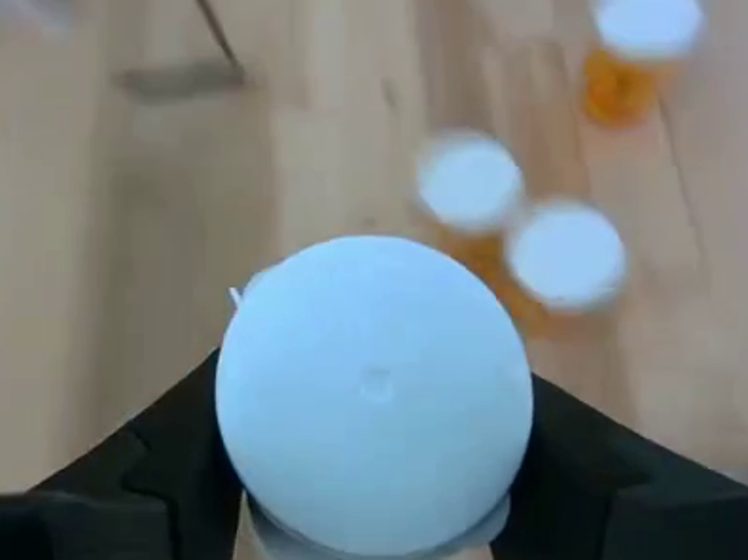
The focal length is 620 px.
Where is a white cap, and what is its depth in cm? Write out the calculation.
Pixel: (569, 265)
Edges: (528, 215), (611, 298)
Apparent size = √((611 - 528)² + (298 - 215)²) = 117 px
Physical size ≈ 4.8 cm
Depth = focal length × physical size / apparent size = 620 × 4.8 / 117 = 25.4 cm
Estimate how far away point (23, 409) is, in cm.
36.4
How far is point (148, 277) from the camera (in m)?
0.376
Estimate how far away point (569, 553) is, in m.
0.068
